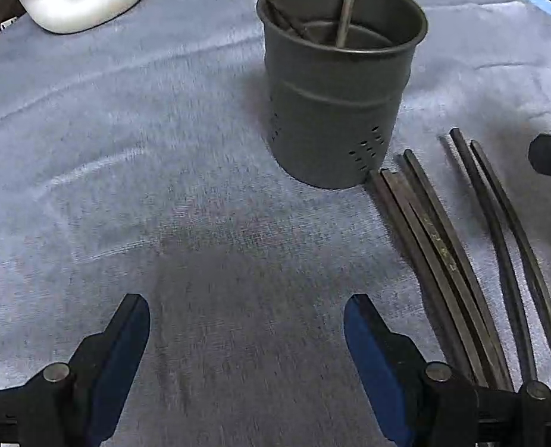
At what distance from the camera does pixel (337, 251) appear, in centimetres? Around 20.0 centimetres.
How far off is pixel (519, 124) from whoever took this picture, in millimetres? Around 250 millimetres.
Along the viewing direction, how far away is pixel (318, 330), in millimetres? Around 179 millimetres.
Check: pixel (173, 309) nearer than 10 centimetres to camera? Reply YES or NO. NO.
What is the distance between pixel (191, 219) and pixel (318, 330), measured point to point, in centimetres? Around 9.6 centimetres.
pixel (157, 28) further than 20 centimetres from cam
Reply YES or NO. YES.
